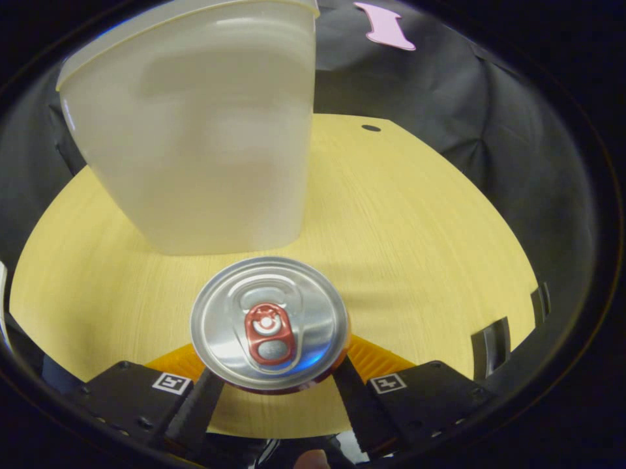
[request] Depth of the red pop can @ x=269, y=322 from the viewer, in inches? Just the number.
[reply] 3.3
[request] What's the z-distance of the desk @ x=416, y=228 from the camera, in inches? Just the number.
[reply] 9.7
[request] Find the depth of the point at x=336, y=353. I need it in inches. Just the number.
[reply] 3.1
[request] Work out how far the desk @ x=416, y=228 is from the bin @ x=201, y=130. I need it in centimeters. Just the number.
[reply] 25.8
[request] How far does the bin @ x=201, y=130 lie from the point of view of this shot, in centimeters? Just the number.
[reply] 9.8
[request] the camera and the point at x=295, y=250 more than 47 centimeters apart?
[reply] No.
